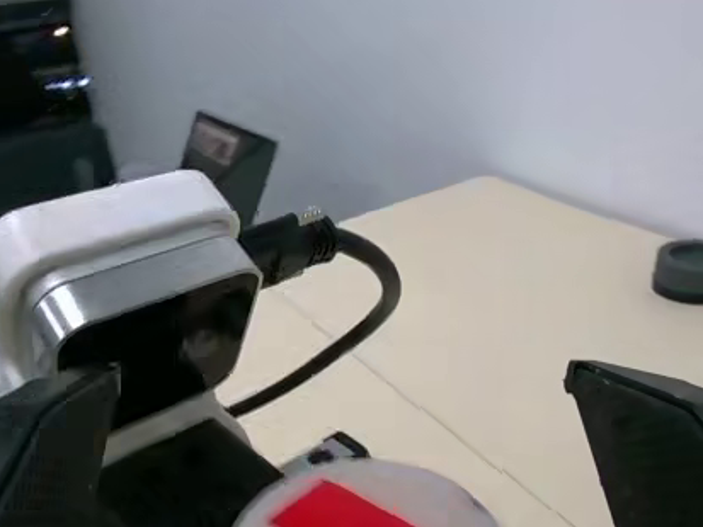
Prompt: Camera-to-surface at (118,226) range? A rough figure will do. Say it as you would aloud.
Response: Twelve centimetres.

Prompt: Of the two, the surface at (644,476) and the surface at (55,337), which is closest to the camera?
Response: The surface at (644,476).

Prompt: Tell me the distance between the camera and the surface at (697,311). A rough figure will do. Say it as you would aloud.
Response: Fifty-three centimetres.

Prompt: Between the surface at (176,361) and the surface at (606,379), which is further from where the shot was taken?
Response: The surface at (176,361).

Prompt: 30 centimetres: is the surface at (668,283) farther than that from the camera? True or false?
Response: True.

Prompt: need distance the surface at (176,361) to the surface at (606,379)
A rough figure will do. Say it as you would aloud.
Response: Eight centimetres.

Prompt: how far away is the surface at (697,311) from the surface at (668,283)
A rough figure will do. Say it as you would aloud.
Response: Three centimetres.

